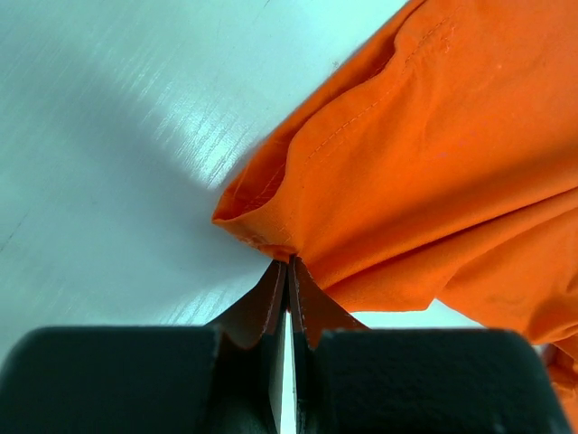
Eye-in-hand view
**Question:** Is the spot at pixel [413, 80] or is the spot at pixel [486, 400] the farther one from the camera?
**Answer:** The spot at pixel [413, 80].

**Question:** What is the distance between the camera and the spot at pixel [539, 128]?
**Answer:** 18.6cm.

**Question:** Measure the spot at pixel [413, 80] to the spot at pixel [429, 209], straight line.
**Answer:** 6.1cm.

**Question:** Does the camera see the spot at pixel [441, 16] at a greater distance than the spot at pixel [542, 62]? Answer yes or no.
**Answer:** No.

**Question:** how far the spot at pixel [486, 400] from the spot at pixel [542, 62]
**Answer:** 20.4cm.

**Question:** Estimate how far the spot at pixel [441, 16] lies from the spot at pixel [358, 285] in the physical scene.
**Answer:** 12.0cm.

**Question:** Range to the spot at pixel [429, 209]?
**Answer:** 17.3cm.

